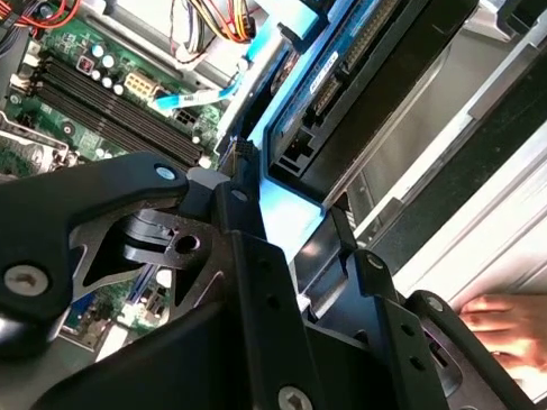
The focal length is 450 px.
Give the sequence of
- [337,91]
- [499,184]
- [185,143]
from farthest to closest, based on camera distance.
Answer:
[499,184]
[185,143]
[337,91]

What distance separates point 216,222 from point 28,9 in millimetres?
278

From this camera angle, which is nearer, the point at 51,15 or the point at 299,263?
the point at 299,263

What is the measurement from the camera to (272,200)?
0.15 metres

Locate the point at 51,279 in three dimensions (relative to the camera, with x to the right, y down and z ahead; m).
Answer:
(-0.034, 0.011, 0.067)

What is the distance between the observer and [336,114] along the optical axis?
0.14m

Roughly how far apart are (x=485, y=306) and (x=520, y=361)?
0.179ft

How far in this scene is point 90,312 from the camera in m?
0.43

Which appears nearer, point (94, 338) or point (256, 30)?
point (256, 30)

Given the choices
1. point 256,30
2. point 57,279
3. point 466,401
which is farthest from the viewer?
point 256,30

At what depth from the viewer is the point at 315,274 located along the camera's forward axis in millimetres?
140

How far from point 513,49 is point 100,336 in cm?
40.8

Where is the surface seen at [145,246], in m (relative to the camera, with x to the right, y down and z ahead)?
(-0.031, 0.010, 0.106)

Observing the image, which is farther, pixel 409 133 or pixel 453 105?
pixel 409 133

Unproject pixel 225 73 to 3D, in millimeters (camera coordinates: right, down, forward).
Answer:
(-37, -101, 344)

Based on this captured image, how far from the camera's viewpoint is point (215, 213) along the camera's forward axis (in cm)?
10.9

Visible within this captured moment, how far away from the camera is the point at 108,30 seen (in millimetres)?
327

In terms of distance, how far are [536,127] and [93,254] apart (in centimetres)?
17.0

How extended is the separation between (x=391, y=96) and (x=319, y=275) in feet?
0.19

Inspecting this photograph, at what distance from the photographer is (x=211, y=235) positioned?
4.27 inches

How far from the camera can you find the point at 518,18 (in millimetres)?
166

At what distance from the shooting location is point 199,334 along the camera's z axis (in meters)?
0.07

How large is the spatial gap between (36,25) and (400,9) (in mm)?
264
